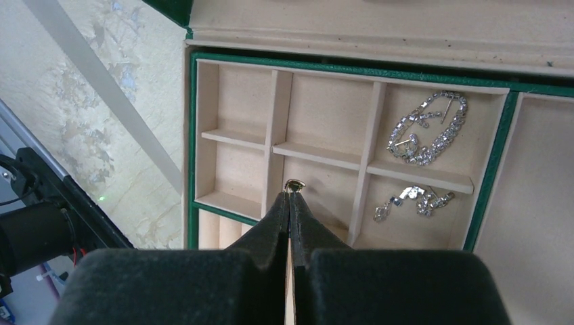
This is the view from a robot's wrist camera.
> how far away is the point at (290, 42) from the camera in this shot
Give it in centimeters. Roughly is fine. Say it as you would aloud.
thirteen centimetres
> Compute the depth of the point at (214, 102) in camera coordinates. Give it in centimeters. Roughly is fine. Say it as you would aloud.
seventeen centimetres
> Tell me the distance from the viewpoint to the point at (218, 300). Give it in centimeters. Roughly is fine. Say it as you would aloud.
three centimetres
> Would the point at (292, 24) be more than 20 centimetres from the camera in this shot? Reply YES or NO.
NO
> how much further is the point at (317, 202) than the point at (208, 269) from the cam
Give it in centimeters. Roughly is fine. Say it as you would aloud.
thirteen centimetres
